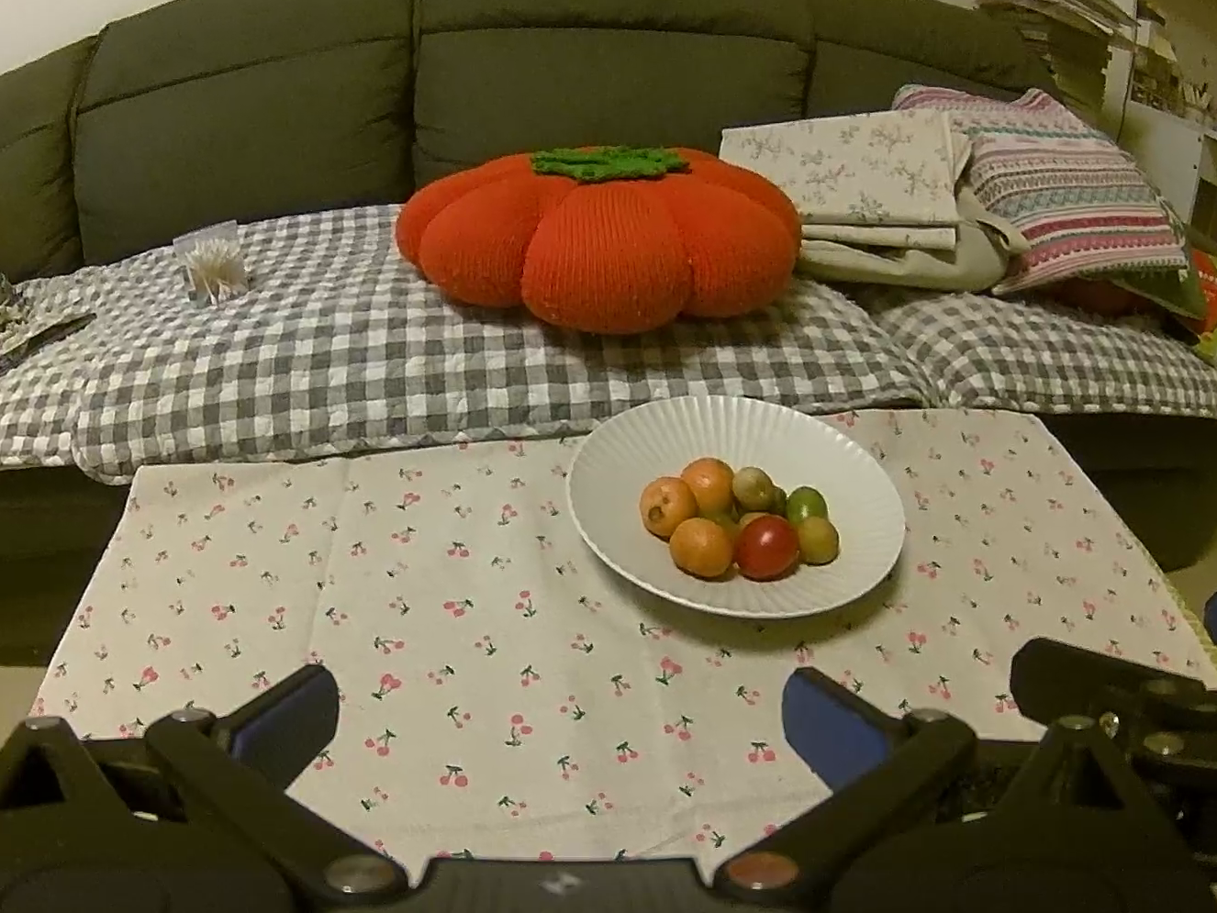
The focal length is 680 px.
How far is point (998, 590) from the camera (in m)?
0.38
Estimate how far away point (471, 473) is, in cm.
48.6
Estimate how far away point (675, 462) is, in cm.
46.2
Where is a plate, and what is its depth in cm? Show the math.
Position in the image: (648, 443)
Opposite edges: (572, 466), (901, 548)
Size in pixels = √((901 - 572)² + (548 - 466)²) = 339 px
True size ≈ 20.9 cm
Distance = focal length × true size / size in pixels = 680 × 20.9 / 339 = 41.9 cm
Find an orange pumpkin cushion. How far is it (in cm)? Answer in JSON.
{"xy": [612, 239], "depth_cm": 47.1}
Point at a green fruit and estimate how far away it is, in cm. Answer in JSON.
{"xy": [806, 501], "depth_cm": 40.2}
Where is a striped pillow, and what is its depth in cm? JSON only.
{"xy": [1091, 215], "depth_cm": 54.5}
